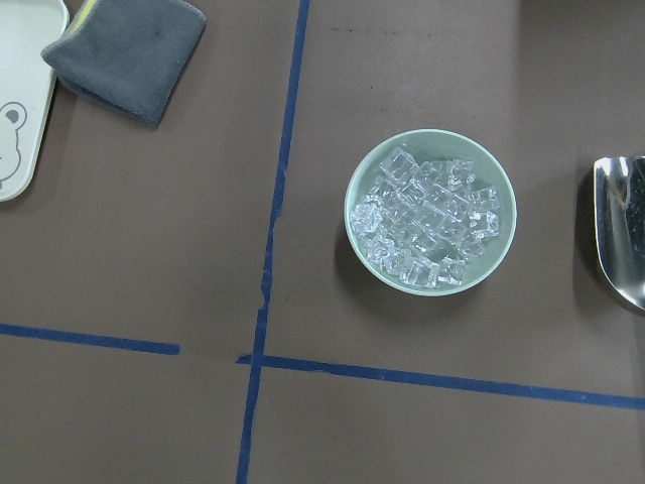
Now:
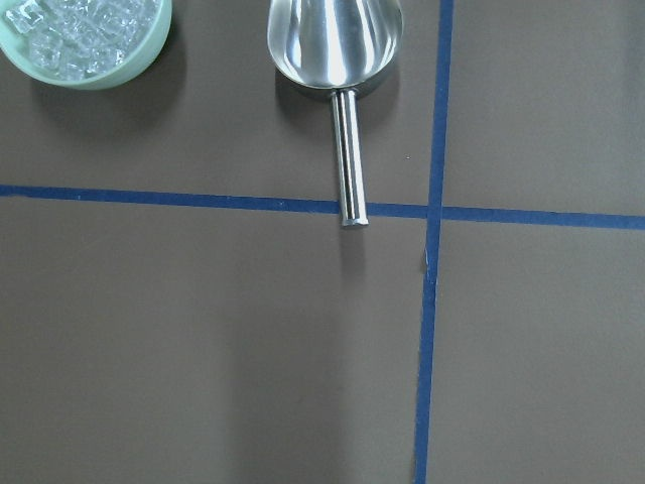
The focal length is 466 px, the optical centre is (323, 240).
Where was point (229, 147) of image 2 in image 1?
[530, 339]
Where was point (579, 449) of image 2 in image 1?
out of view
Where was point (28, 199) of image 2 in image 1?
[332, 375]
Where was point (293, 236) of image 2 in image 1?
[594, 427]
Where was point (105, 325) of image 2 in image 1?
out of view
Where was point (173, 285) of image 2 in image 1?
[479, 469]
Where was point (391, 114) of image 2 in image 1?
out of view
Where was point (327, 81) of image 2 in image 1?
[642, 295]
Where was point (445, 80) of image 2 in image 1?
out of view
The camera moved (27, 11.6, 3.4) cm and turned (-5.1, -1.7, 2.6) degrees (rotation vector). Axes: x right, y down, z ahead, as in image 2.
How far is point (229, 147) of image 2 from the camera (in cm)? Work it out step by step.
In image 1: (530, 339)
Lens distortion: small
With the camera's turn undone = (530, 339) rotated by (5.1, 1.7, -2.6) degrees = (547, 288)
Disparity in x = 547 - 229 = 318 px
Pixels from centre = 547 - 323 = 224 px
Depth = (focal length × move right - pixels from centre × move ahead) / disparity = (466 × 27 - 224 × 3.4) / 318 = (12582 - 761.6) / 318 = 11820.4 / 318 = 37.2 cm
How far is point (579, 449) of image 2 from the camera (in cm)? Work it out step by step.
In image 1: out of view, so can't triangulate
Depth by eye ≈ 33.5 cm
